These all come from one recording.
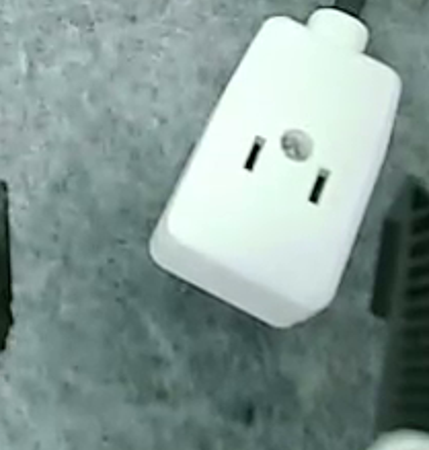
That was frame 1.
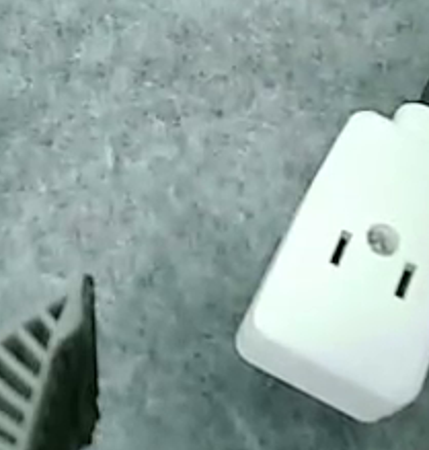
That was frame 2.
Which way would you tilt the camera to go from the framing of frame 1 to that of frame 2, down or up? Up
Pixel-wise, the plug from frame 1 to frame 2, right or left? Right
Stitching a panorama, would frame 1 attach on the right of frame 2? Yes
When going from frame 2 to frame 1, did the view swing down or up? Down
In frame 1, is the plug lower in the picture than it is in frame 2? No
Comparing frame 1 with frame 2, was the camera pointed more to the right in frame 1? Yes
